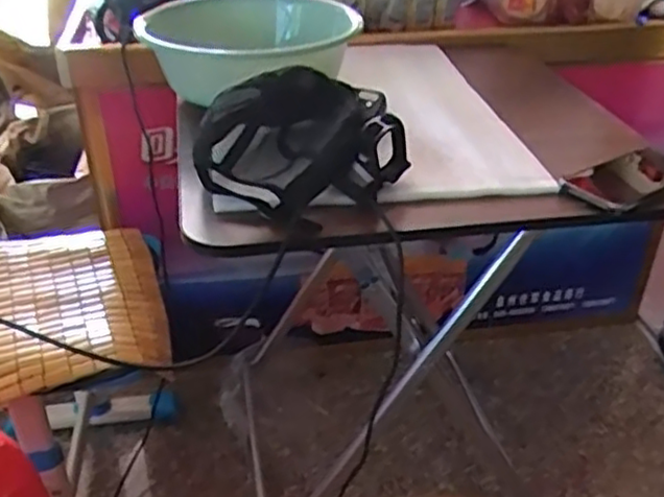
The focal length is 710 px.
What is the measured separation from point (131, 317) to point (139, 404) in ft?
1.43

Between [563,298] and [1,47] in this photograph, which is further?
[1,47]

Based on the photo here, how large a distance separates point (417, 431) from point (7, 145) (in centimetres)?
110.9

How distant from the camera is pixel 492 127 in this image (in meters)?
0.95

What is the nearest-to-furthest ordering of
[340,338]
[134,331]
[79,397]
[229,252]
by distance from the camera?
[229,252] → [134,331] → [79,397] → [340,338]

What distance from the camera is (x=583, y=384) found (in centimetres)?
154.1

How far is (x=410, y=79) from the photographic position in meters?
1.08

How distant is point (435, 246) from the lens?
4.789 ft

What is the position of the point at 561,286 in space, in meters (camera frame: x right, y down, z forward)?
(0.517, 0.086, 1.595)

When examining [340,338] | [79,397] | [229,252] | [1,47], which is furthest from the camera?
[1,47]

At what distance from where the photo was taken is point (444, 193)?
759mm

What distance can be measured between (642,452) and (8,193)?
133.6 cm

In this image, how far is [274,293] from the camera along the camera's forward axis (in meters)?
1.45

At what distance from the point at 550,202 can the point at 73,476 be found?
3.262 ft

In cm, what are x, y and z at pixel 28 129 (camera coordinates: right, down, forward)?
(-72.0, -28.1, 168.0)

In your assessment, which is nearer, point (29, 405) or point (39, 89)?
point (29, 405)

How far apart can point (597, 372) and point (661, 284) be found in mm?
479

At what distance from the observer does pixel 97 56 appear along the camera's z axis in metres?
1.20

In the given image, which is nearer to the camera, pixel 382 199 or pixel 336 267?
pixel 382 199

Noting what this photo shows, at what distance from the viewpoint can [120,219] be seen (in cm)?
138.0

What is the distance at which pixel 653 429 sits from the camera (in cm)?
140.2

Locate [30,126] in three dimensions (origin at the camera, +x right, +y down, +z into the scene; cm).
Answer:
(-71.3, -28.8, 167.4)

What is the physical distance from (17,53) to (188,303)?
2.792 ft
